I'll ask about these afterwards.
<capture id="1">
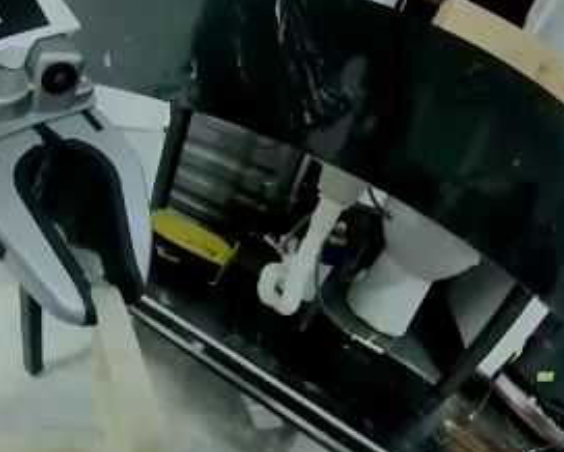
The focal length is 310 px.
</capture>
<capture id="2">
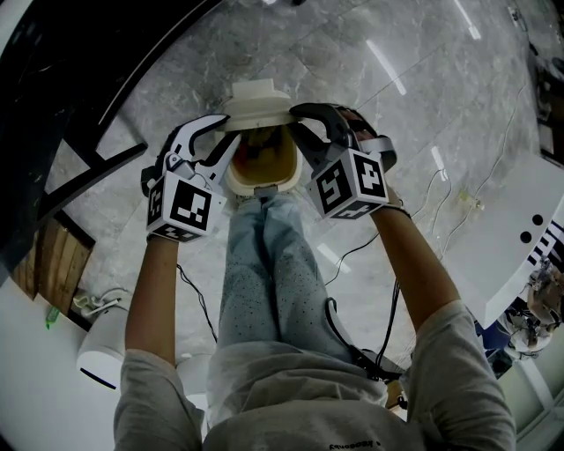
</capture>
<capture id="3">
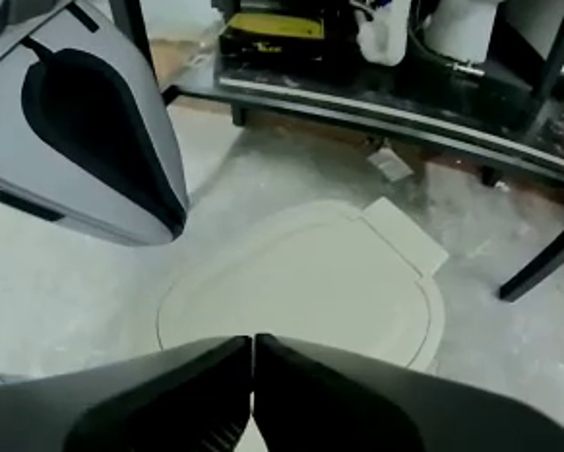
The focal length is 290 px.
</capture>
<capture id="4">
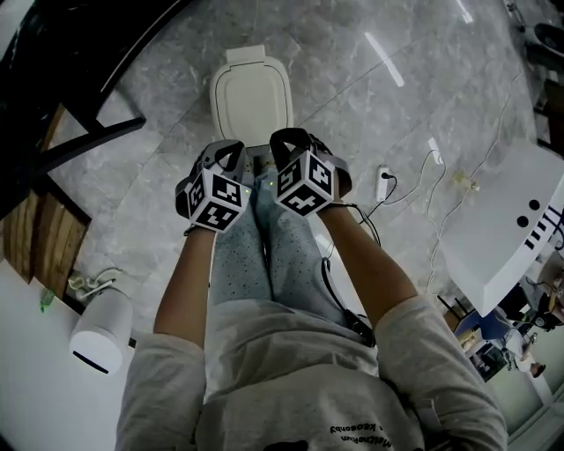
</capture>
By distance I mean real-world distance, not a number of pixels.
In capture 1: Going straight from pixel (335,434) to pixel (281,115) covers 478 mm.
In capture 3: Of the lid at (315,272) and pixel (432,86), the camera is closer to the lid at (315,272).
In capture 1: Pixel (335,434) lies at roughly 468 mm from the camera.
